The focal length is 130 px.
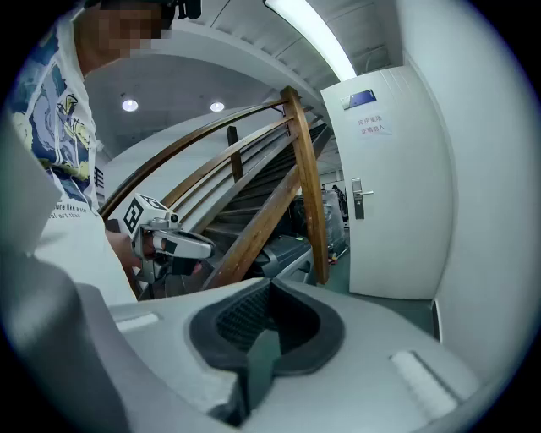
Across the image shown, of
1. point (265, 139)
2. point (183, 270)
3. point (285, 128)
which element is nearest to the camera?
point (183, 270)

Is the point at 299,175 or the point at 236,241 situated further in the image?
the point at 299,175

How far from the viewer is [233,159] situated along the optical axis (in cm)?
216.5

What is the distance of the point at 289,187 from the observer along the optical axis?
117.9 centimetres

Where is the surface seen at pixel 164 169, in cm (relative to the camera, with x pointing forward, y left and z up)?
(143.1, 150.5, 65.0)

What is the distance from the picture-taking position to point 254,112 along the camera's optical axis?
2.702 ft

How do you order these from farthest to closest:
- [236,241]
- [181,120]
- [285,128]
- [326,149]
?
[326,149], [285,128], [181,120], [236,241]

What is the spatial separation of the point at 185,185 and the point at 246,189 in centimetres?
137.4

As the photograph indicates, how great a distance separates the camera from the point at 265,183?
5.048ft

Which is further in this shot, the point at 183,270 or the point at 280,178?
the point at 280,178

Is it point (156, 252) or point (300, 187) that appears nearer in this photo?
point (156, 252)

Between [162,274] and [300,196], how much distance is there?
174.3 centimetres

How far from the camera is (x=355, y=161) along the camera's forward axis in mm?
859

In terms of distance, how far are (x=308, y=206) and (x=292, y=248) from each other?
52.3cm

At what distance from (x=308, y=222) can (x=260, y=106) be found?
46.43 inches

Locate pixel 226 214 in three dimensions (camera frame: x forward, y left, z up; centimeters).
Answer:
(157.4, 57.6, 1.6)

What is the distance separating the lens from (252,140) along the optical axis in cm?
78.3

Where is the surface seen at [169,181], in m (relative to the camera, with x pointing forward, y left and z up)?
(1.483, 1.428, 0.481)

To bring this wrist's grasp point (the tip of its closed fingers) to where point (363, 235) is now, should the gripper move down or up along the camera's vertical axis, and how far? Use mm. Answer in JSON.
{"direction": "down", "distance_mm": 115}

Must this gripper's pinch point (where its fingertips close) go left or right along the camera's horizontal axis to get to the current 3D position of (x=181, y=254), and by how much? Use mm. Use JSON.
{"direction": "left", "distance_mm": 132}

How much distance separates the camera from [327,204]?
170.4 cm

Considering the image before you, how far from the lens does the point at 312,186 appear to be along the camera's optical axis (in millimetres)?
1216

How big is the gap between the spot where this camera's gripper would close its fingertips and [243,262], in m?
0.800

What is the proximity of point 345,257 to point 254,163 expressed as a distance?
2.412 meters

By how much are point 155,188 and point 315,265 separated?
2282 millimetres

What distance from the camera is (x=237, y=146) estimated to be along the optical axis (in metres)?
0.703

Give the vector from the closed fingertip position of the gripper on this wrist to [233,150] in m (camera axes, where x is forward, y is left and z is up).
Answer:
(0.585, 0.215, 0.436)
